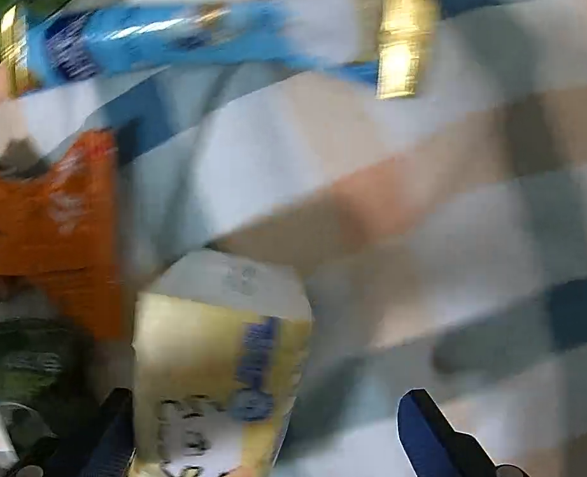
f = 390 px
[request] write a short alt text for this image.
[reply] a blurry close-up of colorful packages on a checked cloth, with dark gripper tips at the bottom.
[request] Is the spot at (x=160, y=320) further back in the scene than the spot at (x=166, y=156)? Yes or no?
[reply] No
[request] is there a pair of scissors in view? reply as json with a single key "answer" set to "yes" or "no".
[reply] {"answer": "no"}
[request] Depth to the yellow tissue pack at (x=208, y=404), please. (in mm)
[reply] 88 millimeters
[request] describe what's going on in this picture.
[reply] a few packaged items lie on a checked cloth in blue, white, and brownish tones, and the shot is quite blurry. a yellow and white pack with a cartoonish print sits near the bottom, with an orange wrapper and something dark green on the left and a blue item along the top. dark gripper fingertips poke in from the bottom edge.
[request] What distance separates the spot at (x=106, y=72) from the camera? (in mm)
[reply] 141 millimeters
